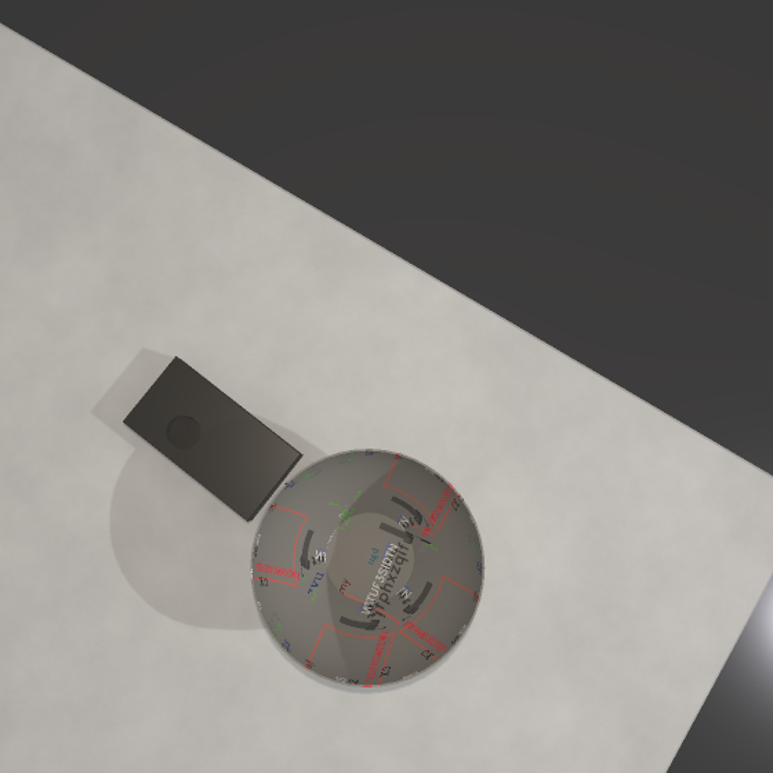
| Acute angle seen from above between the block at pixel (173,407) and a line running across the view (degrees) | 38 |
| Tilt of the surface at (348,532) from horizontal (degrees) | 0 |
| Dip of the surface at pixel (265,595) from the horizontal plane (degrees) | 72 |
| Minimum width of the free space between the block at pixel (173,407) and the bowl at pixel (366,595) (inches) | 1.2 |
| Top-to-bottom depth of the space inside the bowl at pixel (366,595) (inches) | 2.8 |
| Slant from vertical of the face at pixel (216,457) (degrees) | 90 |
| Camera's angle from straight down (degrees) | 7 |
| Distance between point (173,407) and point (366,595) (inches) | 7.3 |
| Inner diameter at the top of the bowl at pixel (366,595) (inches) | 5.6 |
